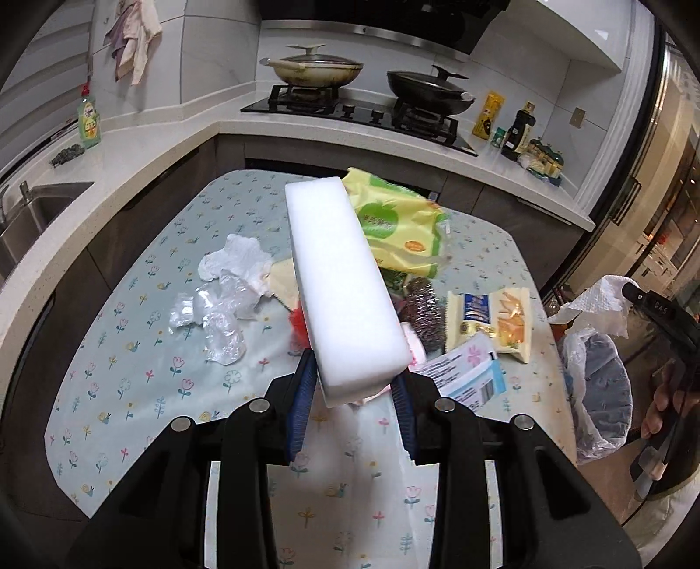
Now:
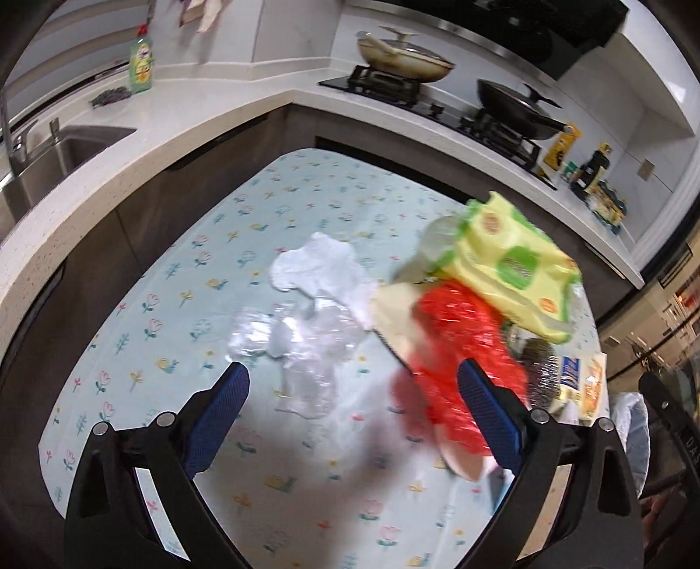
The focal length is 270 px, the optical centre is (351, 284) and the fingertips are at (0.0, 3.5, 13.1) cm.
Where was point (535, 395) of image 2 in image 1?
[418, 326]
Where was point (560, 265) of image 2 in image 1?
[424, 209]
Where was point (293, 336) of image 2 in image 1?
[205, 303]
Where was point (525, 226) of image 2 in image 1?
[381, 189]
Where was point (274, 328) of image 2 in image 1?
[193, 301]
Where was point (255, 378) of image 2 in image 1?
[190, 343]
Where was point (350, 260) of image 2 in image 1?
[254, 249]
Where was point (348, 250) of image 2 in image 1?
[254, 242]
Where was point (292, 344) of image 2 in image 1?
[206, 309]
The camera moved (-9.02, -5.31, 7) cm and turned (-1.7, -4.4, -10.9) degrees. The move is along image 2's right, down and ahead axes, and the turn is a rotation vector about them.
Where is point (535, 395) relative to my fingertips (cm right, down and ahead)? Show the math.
Same point in image 1: (418, 326)
Lens distortion: too large to triangulate
Depth ≈ 18.6 cm
Right of the camera ≈ 16.6 cm
Down from the camera ≈ 10.0 cm
Offset = (right, down, depth) - fingertips = (16.6, 10.0, 18.6) - (0.0, 3.5, 13.1) = (16.6, 6.5, 5.5) cm
If I closed now, would that point be between the fingertips? no
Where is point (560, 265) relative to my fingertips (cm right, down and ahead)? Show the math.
Same point in image 1: (424, 209)
Lens distortion: too large to triangulate
Depth ≈ 20.7 cm
Right of the camera ≈ 20.7 cm
Down from the camera ≈ -1.9 cm
Offset = (right, down, depth) - fingertips = (20.7, -1.9, 20.7) - (0.0, 3.5, 13.1) = (20.7, -5.4, 7.6) cm
If I closed now, would that point be between the fingertips? no
